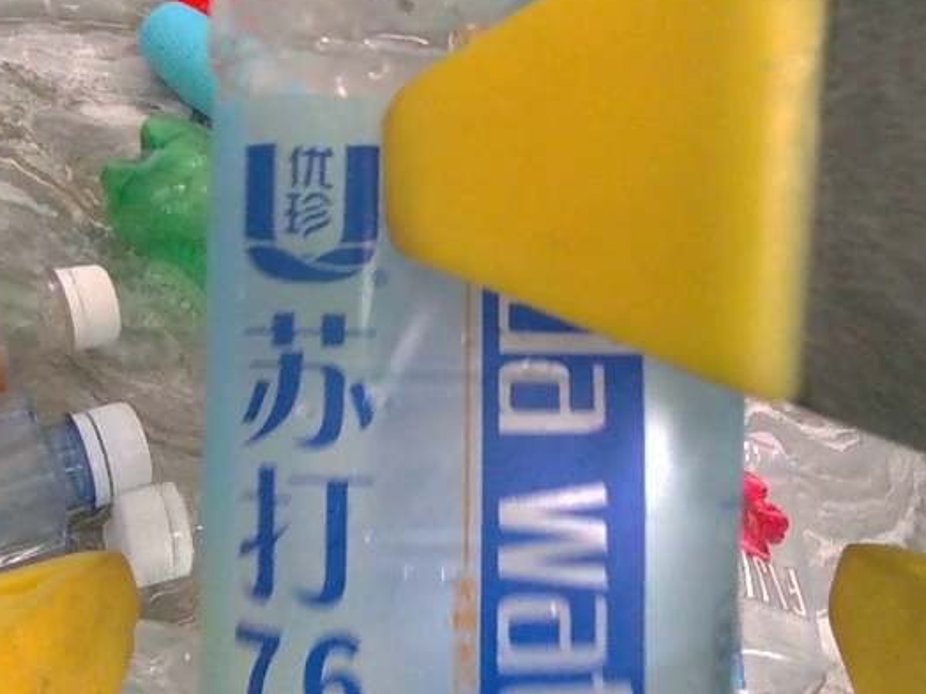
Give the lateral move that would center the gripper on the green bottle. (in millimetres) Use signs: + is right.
-130
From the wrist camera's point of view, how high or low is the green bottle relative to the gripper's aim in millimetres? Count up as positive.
2
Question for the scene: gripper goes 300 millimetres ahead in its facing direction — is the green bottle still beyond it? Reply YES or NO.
NO
